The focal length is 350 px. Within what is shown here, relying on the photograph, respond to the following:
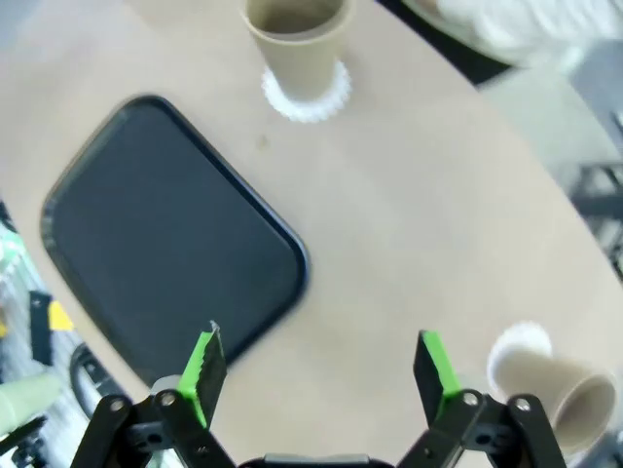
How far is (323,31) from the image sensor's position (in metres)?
0.23

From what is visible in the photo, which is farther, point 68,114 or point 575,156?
point 575,156

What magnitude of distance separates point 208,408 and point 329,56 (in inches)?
11.10

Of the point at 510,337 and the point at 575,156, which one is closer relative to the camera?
the point at 510,337

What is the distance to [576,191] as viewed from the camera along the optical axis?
1.21 m

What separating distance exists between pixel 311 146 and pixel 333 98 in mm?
64

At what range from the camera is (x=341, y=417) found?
1.263 ft

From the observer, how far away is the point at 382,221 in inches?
14.97

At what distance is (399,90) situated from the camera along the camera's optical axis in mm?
379

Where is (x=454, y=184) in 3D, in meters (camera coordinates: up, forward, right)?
(0.070, 0.377, 0.159)

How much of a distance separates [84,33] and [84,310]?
425 millimetres

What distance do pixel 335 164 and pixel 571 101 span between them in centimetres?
151.8

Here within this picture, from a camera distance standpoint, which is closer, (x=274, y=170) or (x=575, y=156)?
(x=274, y=170)

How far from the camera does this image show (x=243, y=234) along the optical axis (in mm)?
385

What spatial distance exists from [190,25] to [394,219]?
37.0 cm

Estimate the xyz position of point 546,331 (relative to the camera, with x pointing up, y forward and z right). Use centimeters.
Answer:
(-10.9, 37.4, 29.5)

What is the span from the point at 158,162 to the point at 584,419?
0.56 meters

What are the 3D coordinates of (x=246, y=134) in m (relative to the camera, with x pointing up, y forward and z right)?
(0.128, 0.386, -0.078)

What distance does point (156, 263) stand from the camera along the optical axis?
0.39 meters

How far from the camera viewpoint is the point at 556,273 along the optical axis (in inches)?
14.65

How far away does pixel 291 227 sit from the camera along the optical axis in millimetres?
385
